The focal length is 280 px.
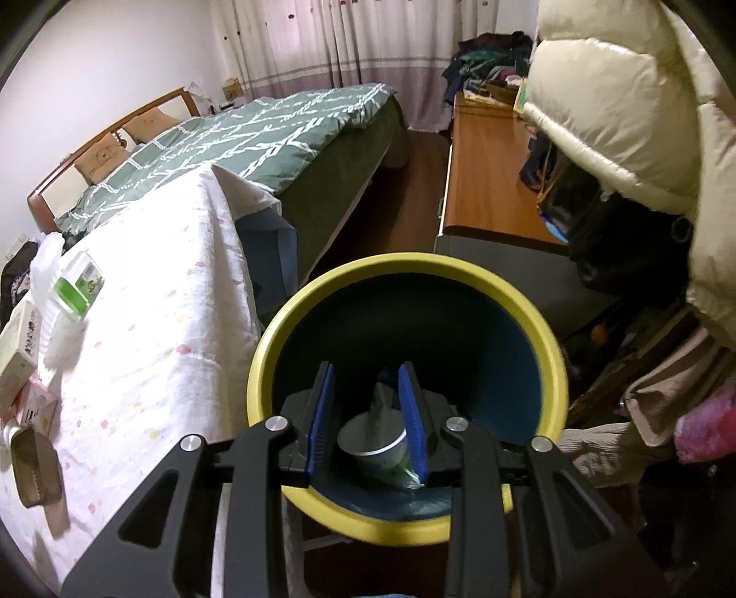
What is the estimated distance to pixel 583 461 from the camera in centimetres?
26.2

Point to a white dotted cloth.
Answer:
(152, 331)

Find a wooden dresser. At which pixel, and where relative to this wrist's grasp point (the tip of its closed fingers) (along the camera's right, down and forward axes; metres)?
(488, 184), offset (0.277, -0.300, 0.429)

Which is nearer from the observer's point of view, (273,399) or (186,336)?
(186,336)

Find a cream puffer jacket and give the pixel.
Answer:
[621, 115]

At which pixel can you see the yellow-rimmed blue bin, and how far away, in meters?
[445, 337], 0.282 meters

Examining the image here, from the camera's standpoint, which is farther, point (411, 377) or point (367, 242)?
point (367, 242)

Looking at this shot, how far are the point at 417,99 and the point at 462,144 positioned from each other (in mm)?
1937

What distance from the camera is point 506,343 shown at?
0.742 ft

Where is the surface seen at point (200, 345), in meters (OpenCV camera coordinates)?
(-0.110, 0.029, 0.164)

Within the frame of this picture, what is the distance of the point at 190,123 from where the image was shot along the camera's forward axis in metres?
1.725

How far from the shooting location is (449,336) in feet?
0.913

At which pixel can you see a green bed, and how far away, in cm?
[258, 138], 95.1 cm

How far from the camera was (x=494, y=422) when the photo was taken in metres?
0.236

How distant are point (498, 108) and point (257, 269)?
1378 millimetres

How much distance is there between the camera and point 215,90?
2213 mm

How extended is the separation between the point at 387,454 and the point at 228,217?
1.118 ft

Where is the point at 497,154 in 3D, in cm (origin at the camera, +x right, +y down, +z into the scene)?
(37.9, -42.1, 67.1)

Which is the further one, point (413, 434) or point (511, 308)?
point (511, 308)

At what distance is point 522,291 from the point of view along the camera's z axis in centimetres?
52.0

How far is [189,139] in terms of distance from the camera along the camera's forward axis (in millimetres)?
1446

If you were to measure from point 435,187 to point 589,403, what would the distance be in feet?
5.340
